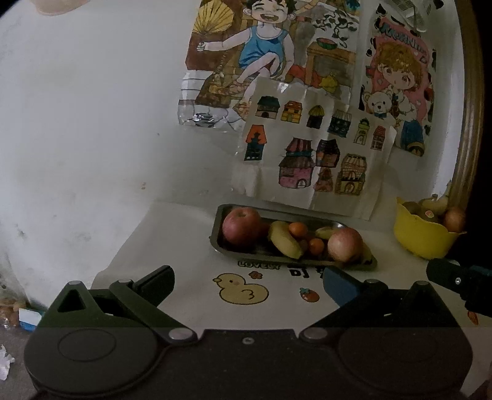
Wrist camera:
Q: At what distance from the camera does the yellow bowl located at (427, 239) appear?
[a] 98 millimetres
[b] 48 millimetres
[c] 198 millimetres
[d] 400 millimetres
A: [d] 400 millimetres
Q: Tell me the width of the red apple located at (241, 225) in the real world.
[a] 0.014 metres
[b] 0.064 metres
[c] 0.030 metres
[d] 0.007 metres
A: [b] 0.064 metres
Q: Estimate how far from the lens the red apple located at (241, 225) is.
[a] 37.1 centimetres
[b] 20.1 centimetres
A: [a] 37.1 centimetres
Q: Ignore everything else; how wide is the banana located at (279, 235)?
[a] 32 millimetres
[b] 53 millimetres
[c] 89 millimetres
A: [a] 32 millimetres
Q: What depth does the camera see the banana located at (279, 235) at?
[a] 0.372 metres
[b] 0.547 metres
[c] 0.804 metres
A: [a] 0.372 metres
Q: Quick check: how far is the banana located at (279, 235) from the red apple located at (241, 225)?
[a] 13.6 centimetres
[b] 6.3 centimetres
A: [b] 6.3 centimetres
